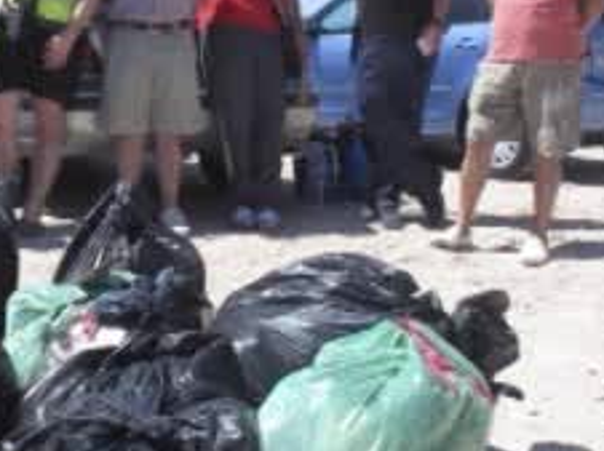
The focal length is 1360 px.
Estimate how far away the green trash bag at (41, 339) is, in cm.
348.2
